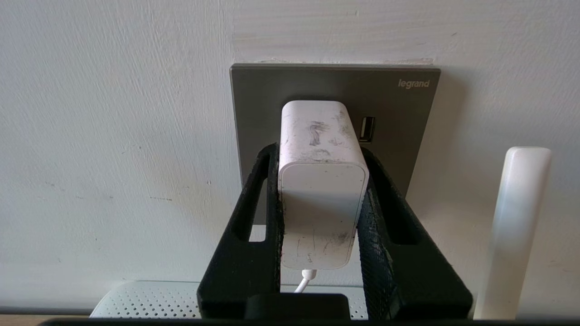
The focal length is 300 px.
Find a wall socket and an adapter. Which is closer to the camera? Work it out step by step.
Wall socket: pixel (389, 100), depth ≈ 13.1 cm
Adapter: pixel (322, 181), depth ≈ 9.7 cm
Compare the depths: 9.7 < 13.1
Closer to the camera: adapter
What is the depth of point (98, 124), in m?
0.151
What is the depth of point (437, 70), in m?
0.125
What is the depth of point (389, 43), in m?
0.125
